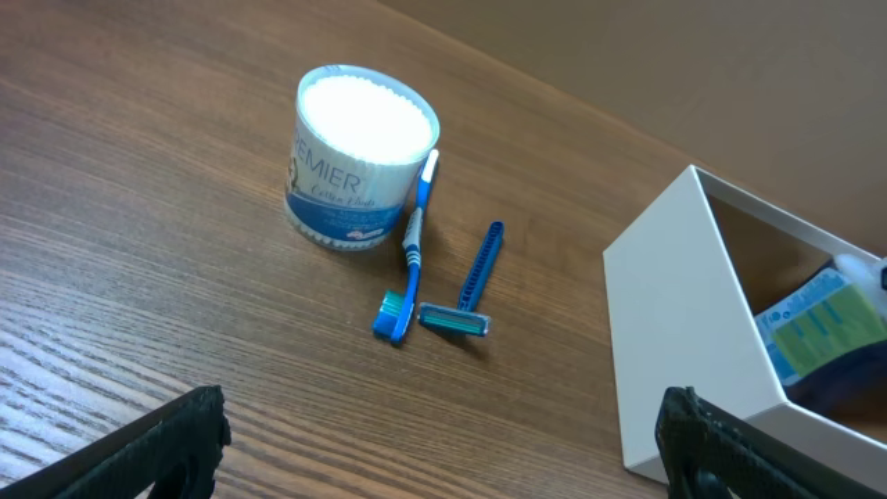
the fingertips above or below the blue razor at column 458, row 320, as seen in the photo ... below
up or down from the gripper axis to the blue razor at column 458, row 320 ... down
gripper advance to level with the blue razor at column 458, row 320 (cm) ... 15.1
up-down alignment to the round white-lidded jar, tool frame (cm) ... up by 2.4
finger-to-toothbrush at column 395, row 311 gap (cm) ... 16.6
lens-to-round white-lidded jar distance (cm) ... 24.7
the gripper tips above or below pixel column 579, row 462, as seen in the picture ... above
